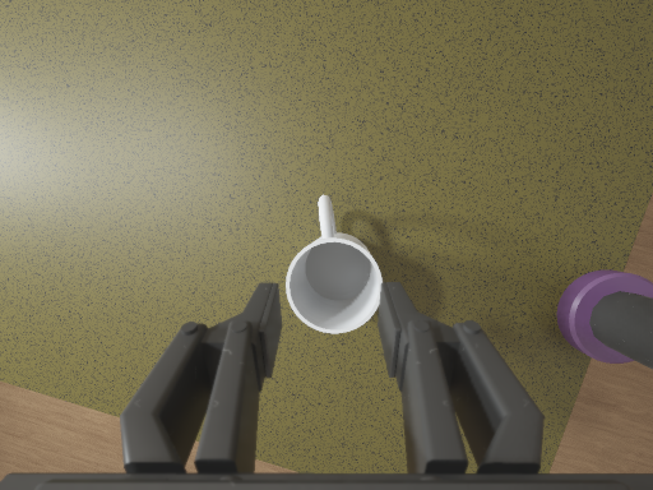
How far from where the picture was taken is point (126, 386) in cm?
35.0

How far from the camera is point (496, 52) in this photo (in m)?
0.289

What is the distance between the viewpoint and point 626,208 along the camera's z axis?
29.2 cm

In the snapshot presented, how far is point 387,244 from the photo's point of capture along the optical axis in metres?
0.313

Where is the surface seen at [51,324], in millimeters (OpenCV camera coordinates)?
(-325, 94, 351)

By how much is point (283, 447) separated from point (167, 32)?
0.471 meters

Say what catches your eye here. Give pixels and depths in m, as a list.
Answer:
- mug [333,280]: 0.316 m

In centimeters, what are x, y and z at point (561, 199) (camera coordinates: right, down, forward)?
(23.5, -4.5, 29.6)

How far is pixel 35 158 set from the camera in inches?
13.15

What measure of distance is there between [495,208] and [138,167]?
0.382 m

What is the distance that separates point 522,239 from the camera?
302mm

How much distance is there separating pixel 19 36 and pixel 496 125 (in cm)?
51.5

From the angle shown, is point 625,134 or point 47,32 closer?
point 625,134

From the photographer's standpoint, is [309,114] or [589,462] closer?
[309,114]

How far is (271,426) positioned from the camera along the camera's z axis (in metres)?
0.341

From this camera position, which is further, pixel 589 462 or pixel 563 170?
pixel 589 462

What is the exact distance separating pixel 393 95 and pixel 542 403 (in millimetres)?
359

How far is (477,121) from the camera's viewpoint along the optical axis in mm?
296
